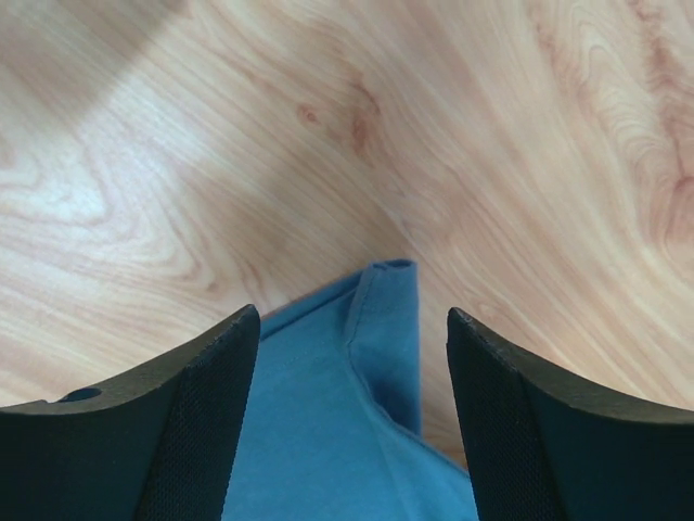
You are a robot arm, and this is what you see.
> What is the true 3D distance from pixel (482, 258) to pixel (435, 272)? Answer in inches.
My estimate is 0.9 in.
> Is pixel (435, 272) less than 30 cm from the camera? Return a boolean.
True
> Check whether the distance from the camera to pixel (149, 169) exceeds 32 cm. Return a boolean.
False
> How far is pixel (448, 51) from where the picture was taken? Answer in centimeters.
The camera is 15.5 cm from pixel (448, 51).
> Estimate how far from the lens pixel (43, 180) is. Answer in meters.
Estimated at 0.138 m.
